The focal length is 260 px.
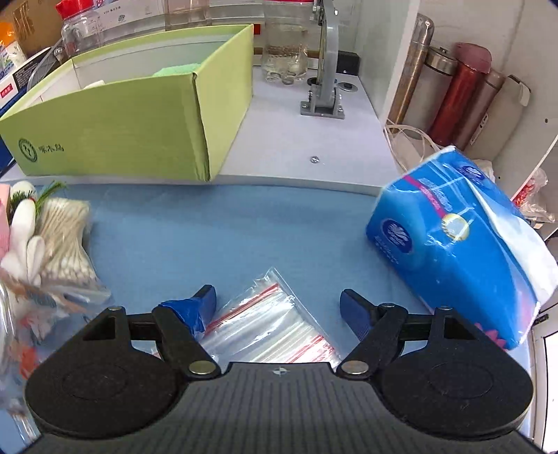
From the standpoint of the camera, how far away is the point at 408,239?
138 millimetres

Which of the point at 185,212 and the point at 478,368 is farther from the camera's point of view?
the point at 185,212

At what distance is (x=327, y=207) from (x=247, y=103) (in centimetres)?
14.3

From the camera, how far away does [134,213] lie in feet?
0.621

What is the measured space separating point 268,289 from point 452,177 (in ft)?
0.459

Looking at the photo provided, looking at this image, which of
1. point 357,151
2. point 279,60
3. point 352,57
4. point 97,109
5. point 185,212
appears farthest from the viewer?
point 352,57

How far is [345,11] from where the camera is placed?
0.298m

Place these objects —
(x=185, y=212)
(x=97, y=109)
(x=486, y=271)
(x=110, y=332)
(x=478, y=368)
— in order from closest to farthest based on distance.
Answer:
1. (x=478, y=368)
2. (x=110, y=332)
3. (x=486, y=271)
4. (x=97, y=109)
5. (x=185, y=212)

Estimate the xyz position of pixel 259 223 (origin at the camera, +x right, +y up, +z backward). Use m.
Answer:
(-0.015, 0.003, -0.187)

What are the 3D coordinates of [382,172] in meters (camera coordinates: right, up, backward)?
(0.089, 0.048, -0.209)

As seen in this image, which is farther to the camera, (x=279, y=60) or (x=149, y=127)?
(x=279, y=60)

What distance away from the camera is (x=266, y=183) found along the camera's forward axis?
203 mm

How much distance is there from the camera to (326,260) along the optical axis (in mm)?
174

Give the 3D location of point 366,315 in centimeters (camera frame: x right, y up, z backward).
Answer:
(3.4, -3.4, -9.4)

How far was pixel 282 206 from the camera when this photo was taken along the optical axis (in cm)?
19.5

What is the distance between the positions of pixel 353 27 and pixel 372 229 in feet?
1.187

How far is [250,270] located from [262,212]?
0.046 meters

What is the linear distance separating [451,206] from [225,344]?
157 mm

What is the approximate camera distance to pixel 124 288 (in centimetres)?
15.4

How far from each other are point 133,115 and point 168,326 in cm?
13.8

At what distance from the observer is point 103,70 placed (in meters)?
0.238

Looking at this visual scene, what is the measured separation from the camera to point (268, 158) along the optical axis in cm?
21.2

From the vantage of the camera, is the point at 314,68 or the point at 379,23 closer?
the point at 379,23
